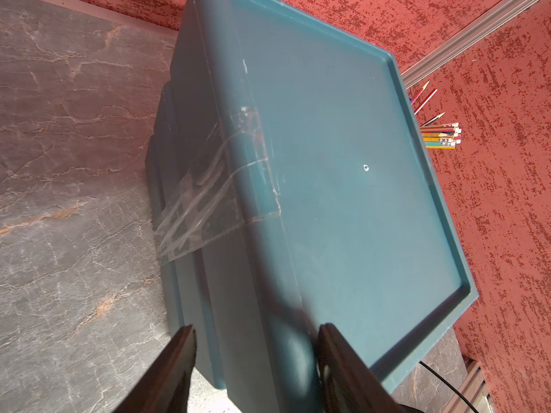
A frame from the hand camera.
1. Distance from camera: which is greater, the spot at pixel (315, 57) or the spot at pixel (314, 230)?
spot at pixel (315, 57)
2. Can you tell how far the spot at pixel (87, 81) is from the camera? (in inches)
10.5
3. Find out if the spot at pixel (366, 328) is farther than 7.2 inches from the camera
No
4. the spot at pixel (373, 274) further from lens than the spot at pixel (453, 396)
No
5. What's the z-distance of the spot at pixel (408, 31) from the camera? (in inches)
21.5
